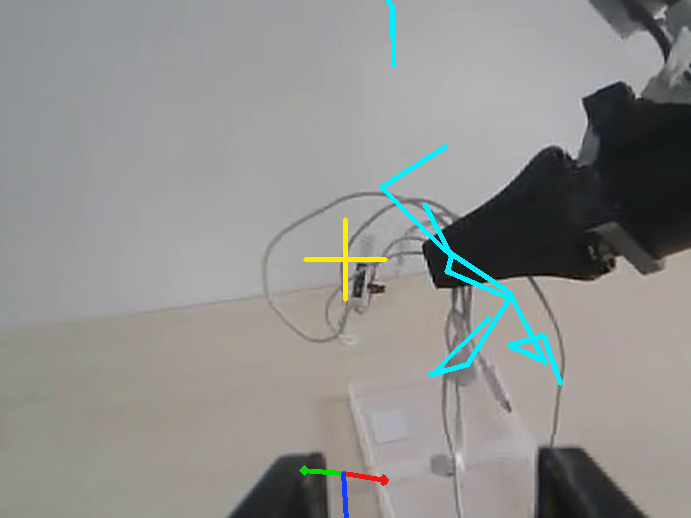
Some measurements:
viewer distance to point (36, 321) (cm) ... 77
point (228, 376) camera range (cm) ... 69
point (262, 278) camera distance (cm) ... 77
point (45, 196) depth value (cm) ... 70
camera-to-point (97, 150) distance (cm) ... 69
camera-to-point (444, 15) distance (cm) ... 66
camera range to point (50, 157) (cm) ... 69
